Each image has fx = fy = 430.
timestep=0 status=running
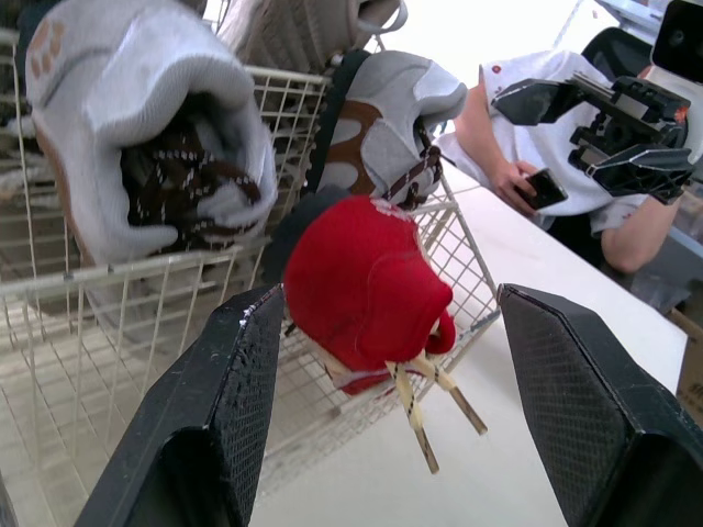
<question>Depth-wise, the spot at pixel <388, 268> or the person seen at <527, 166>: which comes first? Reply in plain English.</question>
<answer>Checking the spot at pixel <388, 268> against the person seen at <527, 166>, the one with less depth is the spot at pixel <388, 268>.</answer>
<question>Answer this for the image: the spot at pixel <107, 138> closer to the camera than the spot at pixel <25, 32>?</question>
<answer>yes</answer>
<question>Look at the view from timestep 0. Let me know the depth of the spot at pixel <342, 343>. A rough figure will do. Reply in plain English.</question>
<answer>Measured from the camera, the spot at pixel <342, 343> is 0.16 m away.</answer>
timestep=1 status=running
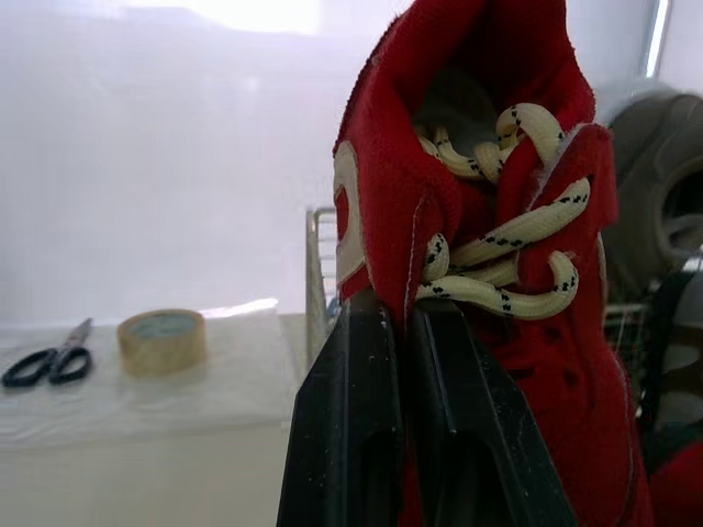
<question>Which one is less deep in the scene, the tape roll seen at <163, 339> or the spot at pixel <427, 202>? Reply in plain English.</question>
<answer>In this photo, of the tape roll seen at <163, 339> and the spot at pixel <427, 202>, the one closer to the camera is the spot at pixel <427, 202>.</answer>
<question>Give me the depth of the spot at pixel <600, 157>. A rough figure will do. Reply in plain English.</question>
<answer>The camera's distance to the spot at pixel <600, 157> comes out to 0.09 m.</answer>
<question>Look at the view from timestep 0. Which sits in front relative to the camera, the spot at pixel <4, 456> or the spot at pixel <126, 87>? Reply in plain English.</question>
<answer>Of the spot at pixel <4, 456> and the spot at pixel <126, 87>, the camera is closer to the spot at pixel <126, 87>.</answer>
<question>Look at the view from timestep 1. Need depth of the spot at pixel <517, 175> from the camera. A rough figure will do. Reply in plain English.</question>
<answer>The depth at the spot at pixel <517, 175> is 0.10 m.</answer>
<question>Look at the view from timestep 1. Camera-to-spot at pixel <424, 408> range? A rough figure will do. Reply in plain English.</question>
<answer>The camera sees the spot at pixel <424, 408> at a depth of 0.07 m.</answer>
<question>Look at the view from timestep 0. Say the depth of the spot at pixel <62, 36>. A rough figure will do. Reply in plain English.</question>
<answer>Along the camera's viewing axis, the spot at pixel <62, 36> is 0.12 m out.</answer>
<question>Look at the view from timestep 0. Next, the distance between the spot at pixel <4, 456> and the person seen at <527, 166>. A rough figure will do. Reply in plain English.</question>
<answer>Measured point to point, the spot at pixel <4, 456> and the person seen at <527, 166> are 0.97 m apart.</answer>
